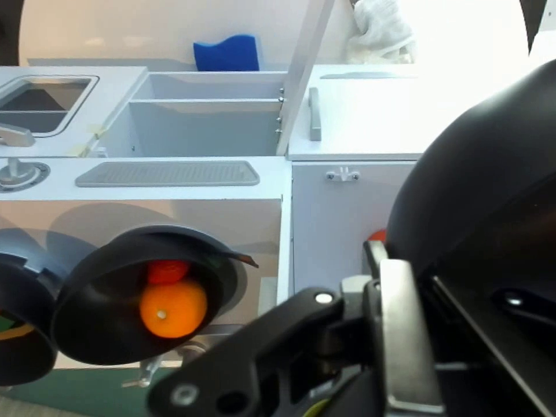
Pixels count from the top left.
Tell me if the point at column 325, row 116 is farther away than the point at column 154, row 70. no
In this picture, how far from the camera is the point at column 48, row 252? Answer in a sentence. The point at column 48, row 252 sits about 479mm away.
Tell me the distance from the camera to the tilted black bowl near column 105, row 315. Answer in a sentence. Its depth is about 488mm.
